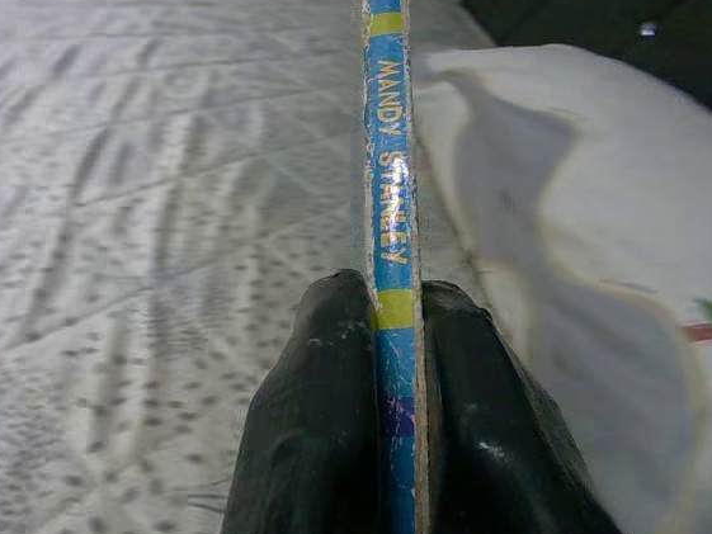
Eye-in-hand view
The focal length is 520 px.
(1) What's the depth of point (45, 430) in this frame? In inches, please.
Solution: 10.6 inches
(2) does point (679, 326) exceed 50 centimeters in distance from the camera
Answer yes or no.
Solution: no
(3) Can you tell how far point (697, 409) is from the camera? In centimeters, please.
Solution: 26.7 centimeters
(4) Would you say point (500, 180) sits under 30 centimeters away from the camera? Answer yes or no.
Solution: no
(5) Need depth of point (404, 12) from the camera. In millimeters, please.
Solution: 115 millimeters
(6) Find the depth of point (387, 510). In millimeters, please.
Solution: 67 millimeters
